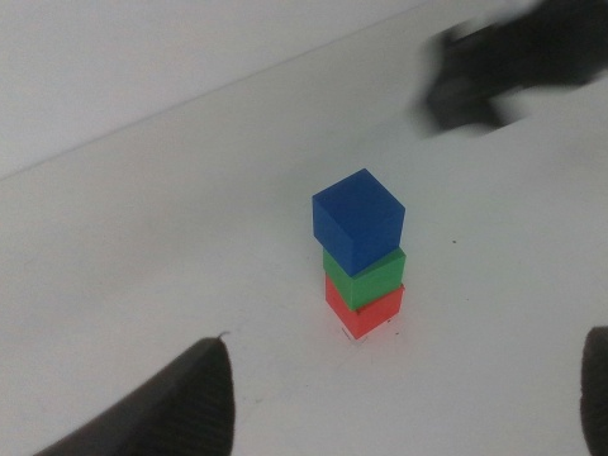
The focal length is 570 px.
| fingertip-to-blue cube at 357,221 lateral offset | Left 2.5 centimetres |
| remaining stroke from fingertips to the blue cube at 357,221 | 29.3 centimetres |
